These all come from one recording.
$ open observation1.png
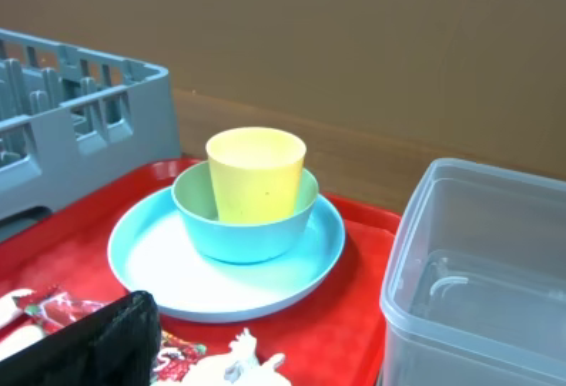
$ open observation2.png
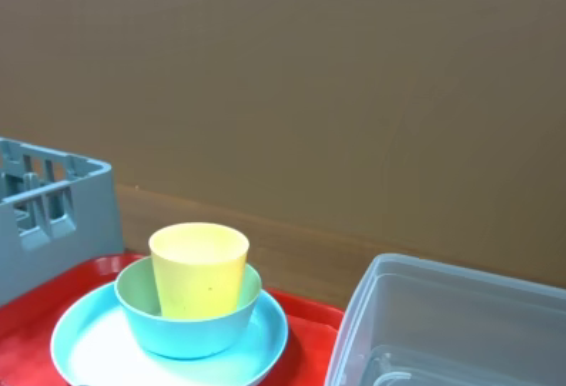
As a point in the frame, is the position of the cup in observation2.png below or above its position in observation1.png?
below
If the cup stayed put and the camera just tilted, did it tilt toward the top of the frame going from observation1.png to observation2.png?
yes
